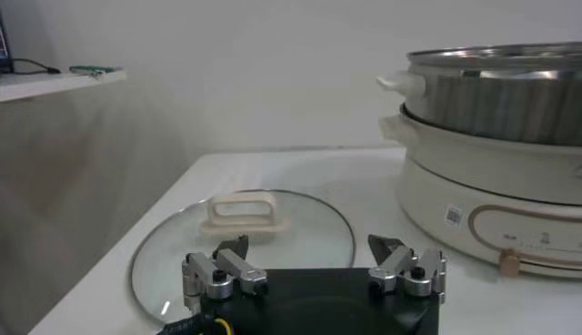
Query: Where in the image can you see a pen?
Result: I can't answer that: there isn't a pen in the photo.
